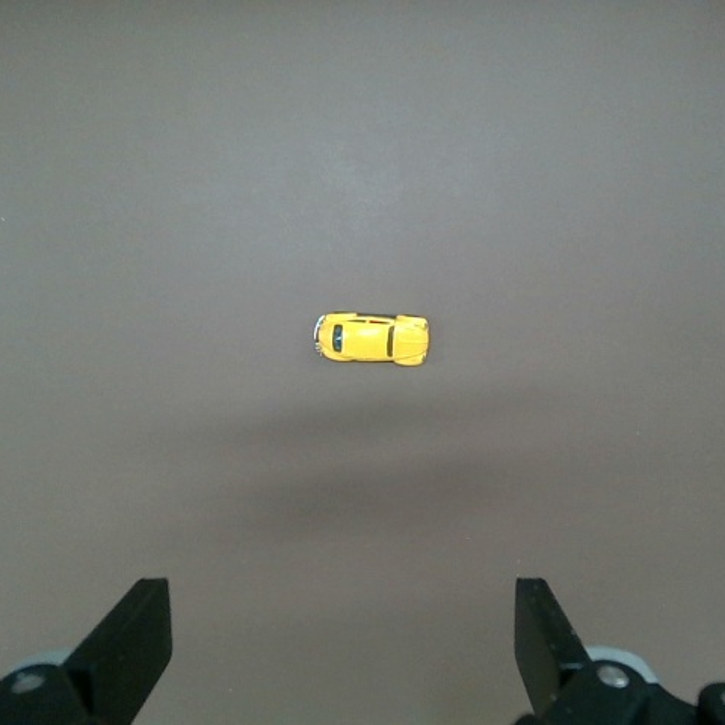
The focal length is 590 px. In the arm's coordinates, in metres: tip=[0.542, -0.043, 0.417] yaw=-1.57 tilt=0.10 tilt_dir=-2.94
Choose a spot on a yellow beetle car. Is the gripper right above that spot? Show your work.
Yellow beetle car: at (345, 336)
Going straight down, the gripper lands at: (363, 359)
Error right in the picture ≈ -0.016 m
Error up in the picture ≈ 0.023 m
Picture right, in the arm's axes = (cos(yaw), sin(yaw)) = (cos(-1.57), sin(-1.57)) = (0.001, -1.000)
Picture up, in the arm's axes = (-sin(yaw), cos(yaw)) = (1.000, 0.001)
Move = error right × picture right + error up × picture up = -0.016 × (0.001, -1.000) + 0.023 × (1.000, 0.001) = (0.023, 0.016) m
New position = tip + move = (0.542, -0.043) + (0.023, 0.016) = (0.565, -0.027) m
Length of the move = √(0.023² + 0.016²) = 0.028 m
Lined up (within 0.02 m)? 0.028 ≥ 0.02, so no
